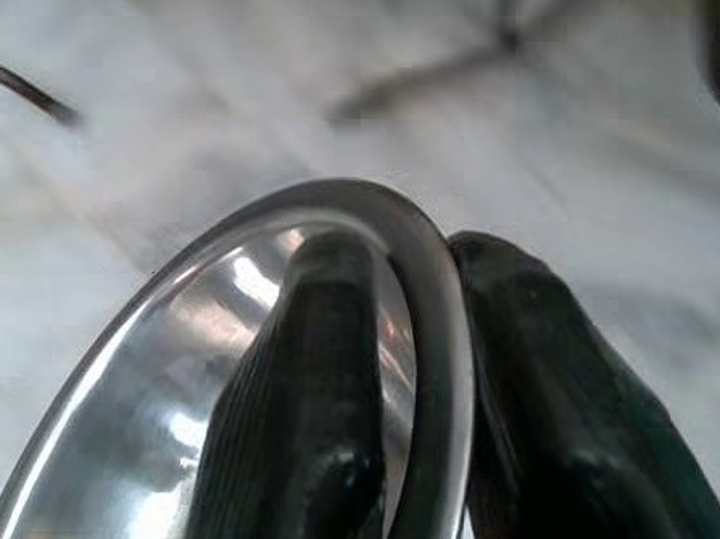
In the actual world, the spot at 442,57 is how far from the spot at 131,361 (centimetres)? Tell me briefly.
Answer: Close to 87.0 centimetres.
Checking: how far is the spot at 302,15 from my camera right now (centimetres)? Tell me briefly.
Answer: It's 98.2 centimetres away.
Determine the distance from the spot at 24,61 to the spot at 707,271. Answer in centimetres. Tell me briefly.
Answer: Approximately 100.3 centimetres.
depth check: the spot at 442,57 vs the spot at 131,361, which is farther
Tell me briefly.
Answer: The spot at 442,57, by depth.
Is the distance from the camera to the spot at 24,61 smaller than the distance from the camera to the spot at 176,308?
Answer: No
